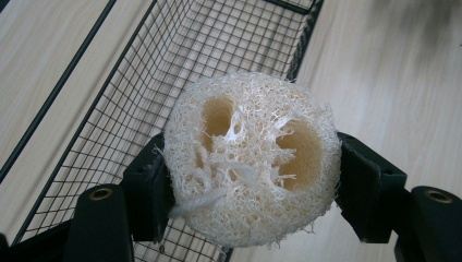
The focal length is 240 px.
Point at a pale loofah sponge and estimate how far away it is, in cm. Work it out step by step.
Position in the image: (252, 150)
Endpoints: (243, 73), (262, 244)
Apparent span = √((262 − 243)² + (244 − 73)²) = 172 px
True span ≈ 5.1 cm
Depth = focal length × true span ÷ apparent span = 240 × 5.1 ÷ 172 = 7.1 cm
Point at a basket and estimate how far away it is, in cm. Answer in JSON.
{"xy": [199, 38], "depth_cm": 29.6}
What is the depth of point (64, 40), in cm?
28.9
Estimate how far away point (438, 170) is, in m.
0.270
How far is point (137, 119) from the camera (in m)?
0.269
